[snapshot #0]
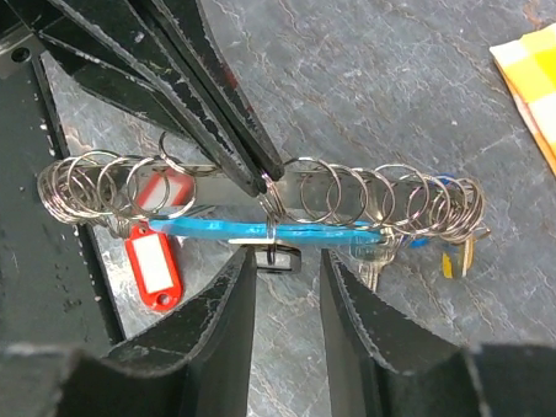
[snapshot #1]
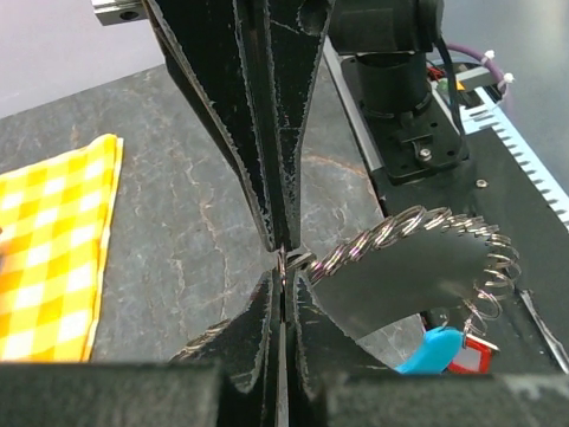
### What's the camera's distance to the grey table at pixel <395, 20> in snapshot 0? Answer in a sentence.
The z-distance from the camera to the grey table at pixel <395, 20> in snapshot 0 is 29.6 cm.

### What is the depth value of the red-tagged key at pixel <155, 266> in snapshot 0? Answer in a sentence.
The red-tagged key at pixel <155, 266> in snapshot 0 has a depth from the camera of 26.5 cm.

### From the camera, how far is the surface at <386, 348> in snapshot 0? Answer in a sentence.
Seen from the camera, the surface at <386, 348> in snapshot 0 lies at a depth of 7.7 cm.

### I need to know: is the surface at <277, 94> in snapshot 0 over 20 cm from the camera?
yep

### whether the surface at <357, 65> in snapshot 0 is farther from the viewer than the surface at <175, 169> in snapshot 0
yep

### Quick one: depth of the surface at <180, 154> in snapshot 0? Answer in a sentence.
From where the picture was taken, the surface at <180, 154> in snapshot 0 is about 28.7 cm away.

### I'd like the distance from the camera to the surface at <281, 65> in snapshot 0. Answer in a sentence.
Along the camera's viewing axis, the surface at <281, 65> in snapshot 0 is 29.5 cm out.

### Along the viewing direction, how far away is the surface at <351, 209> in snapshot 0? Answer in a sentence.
The depth of the surface at <351, 209> in snapshot 0 is 15.7 cm.

